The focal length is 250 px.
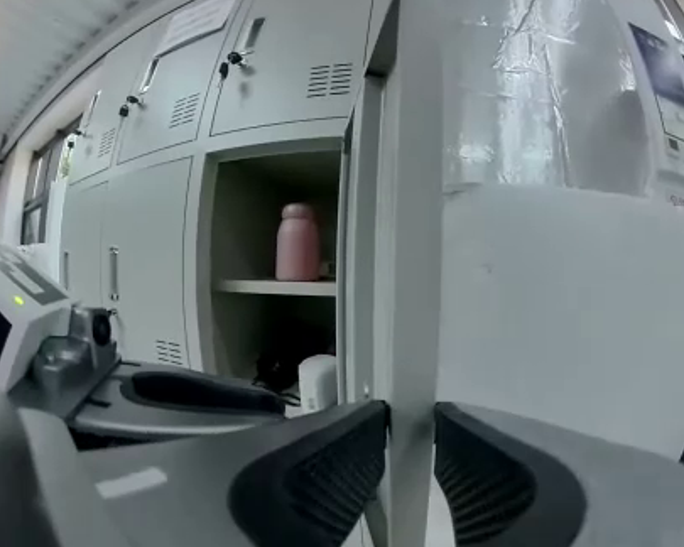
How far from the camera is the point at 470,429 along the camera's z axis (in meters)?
0.07

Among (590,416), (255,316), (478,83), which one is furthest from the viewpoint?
(255,316)

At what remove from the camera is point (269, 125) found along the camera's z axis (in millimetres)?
371

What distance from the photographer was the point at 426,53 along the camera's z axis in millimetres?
98

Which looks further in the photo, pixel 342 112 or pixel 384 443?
pixel 342 112

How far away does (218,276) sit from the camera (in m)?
0.46

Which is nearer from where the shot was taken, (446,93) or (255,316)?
(446,93)

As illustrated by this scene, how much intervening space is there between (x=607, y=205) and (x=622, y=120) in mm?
246

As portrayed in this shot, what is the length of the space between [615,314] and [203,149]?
65.6cm

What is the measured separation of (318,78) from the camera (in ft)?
1.15

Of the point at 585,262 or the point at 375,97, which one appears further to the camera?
the point at 585,262

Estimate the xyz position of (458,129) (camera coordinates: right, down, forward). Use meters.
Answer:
(0.161, -0.217, 0.318)

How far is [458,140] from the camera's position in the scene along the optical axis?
0.32m

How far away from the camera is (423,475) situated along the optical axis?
0.337 feet

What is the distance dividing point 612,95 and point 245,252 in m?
0.78

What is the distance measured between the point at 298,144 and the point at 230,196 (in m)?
0.19

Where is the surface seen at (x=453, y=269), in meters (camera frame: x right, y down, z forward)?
(0.117, -0.005, 0.252)

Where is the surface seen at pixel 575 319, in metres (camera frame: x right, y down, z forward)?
(0.261, 0.055, 0.210)

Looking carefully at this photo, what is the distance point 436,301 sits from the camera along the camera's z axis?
100 mm

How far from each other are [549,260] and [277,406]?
0.956 feet

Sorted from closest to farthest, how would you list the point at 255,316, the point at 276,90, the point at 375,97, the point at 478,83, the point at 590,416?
the point at 375,97 < the point at 590,416 < the point at 478,83 < the point at 276,90 < the point at 255,316

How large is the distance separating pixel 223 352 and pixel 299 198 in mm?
446

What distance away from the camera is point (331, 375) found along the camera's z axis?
1.312 ft
